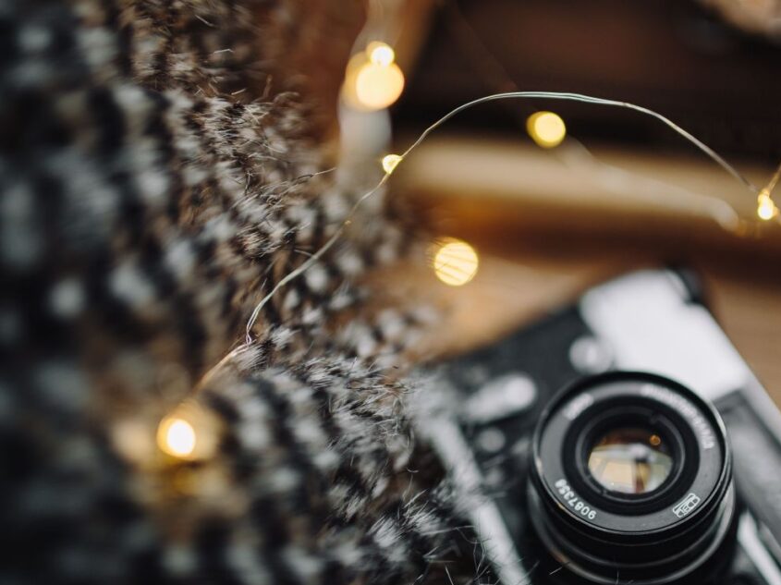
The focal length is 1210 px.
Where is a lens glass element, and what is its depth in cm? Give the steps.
Location: (630, 460)
Endpoints: (588, 460), (673, 460)
Apparent span = 673 − 588 = 85 px
True span ≈ 2.1 cm
Depth = focal length × true span ÷ apparent span = 1210 × 2.1 ÷ 85 = 29.9 cm
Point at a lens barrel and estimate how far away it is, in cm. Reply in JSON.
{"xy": [630, 502], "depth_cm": 27.3}
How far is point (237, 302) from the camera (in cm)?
25.0
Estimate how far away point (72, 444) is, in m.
0.216
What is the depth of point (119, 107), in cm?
23.6
